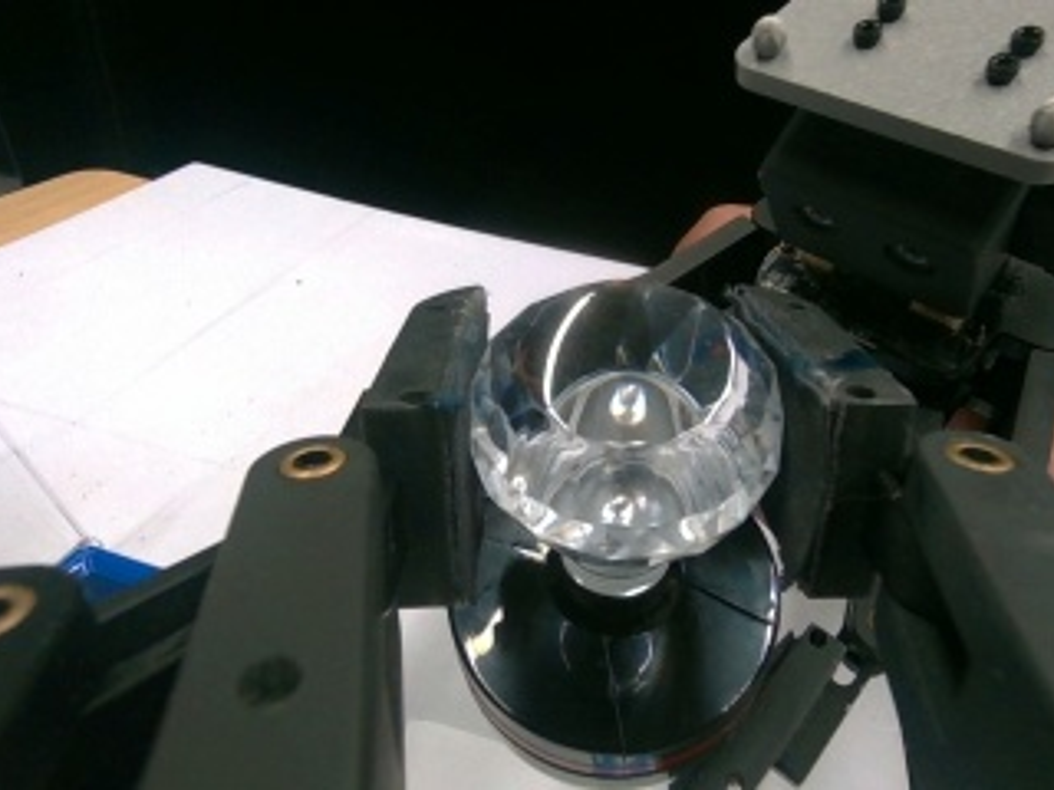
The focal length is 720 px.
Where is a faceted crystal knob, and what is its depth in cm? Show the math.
Position in the image: (624, 386)
Edges: (486, 483), (769, 363)
Apparent size = √((769 − 486)² + (483 − 363)²) = 307 px
True size ≈ 4.0 cm
Depth = focal length × true size / apparent size = 720 × 4.0 / 307 = 9.4 cm
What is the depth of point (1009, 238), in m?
0.123
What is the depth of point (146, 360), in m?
0.346
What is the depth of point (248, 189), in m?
0.518
